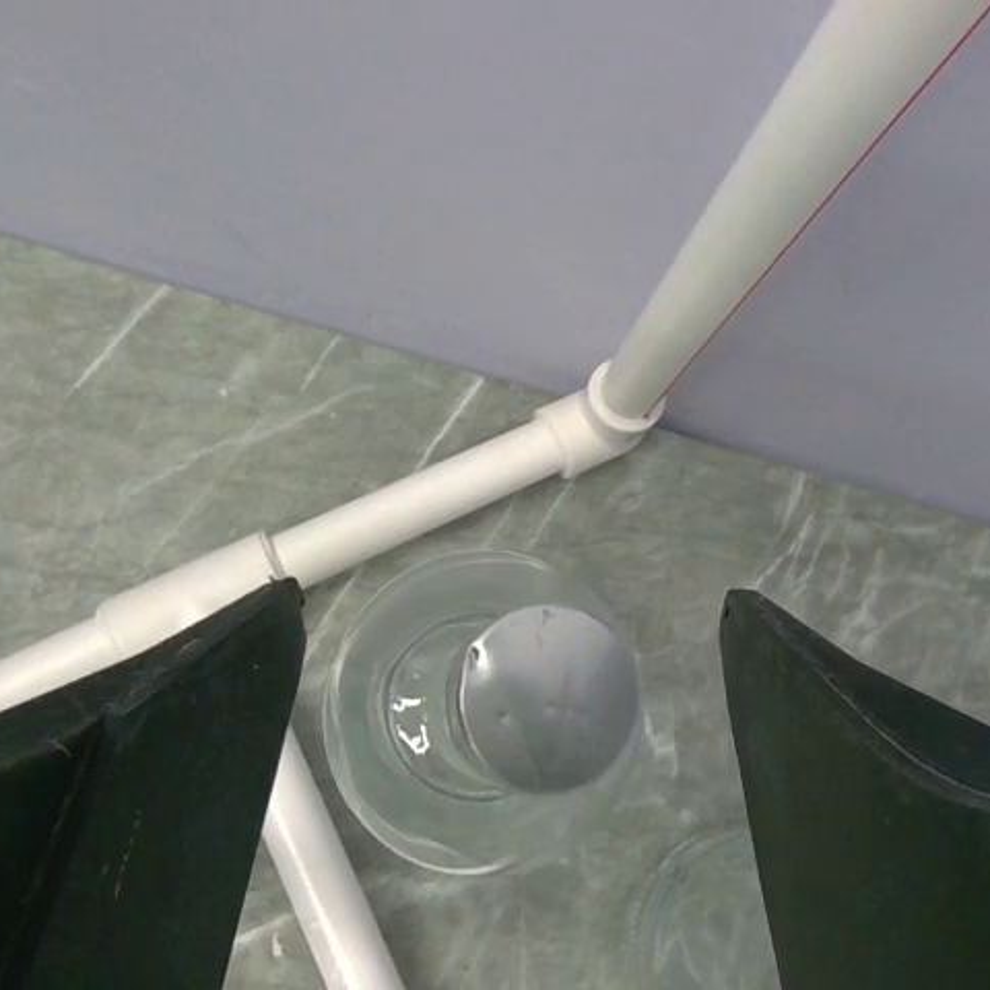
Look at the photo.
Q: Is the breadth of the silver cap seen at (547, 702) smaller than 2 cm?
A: no
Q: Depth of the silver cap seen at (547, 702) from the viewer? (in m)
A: Roughly 0.153 m.
